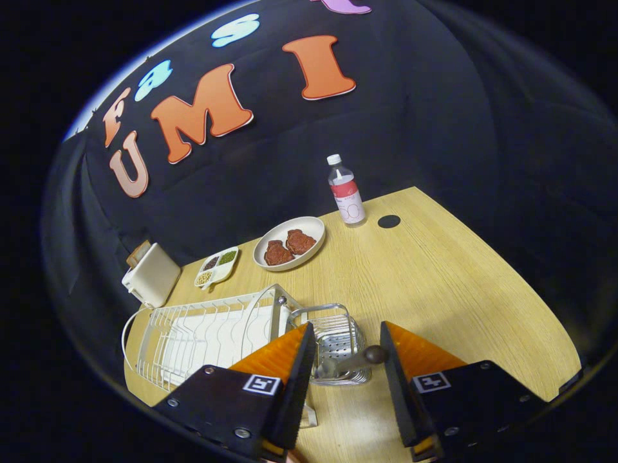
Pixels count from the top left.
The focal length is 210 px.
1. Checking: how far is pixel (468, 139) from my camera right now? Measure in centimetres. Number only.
40.3
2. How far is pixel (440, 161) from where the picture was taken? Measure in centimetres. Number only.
49.0
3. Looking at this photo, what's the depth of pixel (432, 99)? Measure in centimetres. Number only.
39.7
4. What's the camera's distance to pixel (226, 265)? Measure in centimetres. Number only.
52.9
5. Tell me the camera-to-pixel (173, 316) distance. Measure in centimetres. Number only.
44.2
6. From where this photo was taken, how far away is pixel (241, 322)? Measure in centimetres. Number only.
33.9
